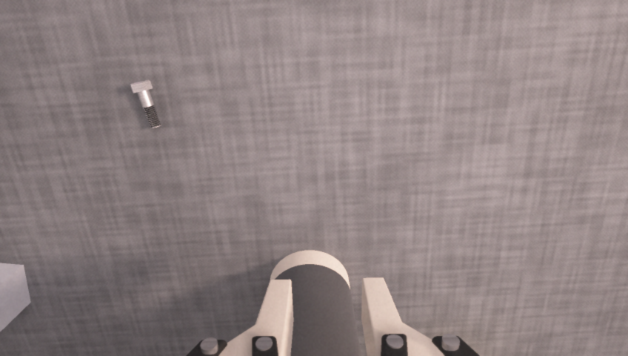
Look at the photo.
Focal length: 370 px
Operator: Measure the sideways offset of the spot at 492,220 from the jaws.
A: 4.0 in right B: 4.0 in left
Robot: A: 4.0 in right
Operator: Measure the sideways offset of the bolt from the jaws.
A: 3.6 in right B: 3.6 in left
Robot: B: 3.6 in left
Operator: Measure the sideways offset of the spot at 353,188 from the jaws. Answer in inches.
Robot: 0.7 in right.
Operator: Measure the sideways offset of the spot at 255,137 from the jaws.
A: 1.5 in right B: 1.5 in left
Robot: B: 1.5 in left
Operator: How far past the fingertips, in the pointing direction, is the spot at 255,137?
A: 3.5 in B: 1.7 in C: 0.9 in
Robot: A: 3.5 in
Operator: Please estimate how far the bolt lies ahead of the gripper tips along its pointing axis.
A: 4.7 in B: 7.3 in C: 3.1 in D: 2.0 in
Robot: C: 3.1 in
